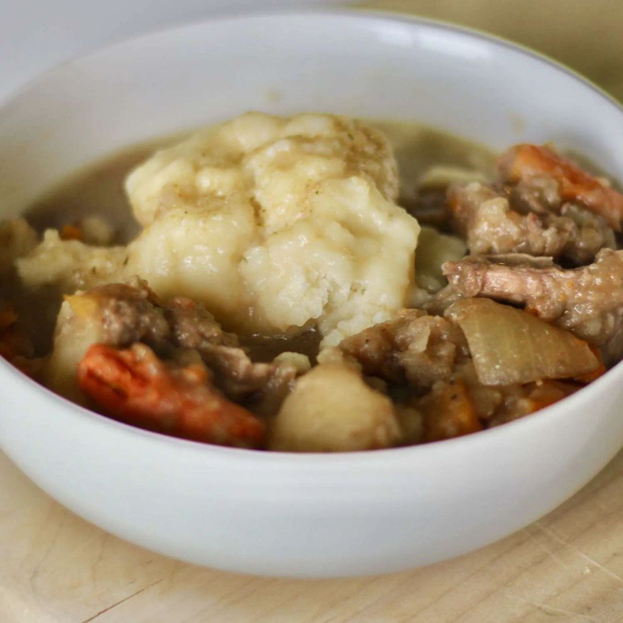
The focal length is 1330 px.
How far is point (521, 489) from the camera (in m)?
0.249
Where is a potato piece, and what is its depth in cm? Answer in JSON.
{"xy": [334, 415], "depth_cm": 25.1}
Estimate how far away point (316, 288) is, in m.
0.294
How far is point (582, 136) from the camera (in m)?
0.340
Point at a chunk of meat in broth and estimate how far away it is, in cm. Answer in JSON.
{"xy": [176, 338], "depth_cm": 27.5}
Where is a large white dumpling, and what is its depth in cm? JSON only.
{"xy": [261, 228], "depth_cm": 30.4}
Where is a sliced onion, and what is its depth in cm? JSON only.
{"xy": [518, 344], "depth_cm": 26.6}
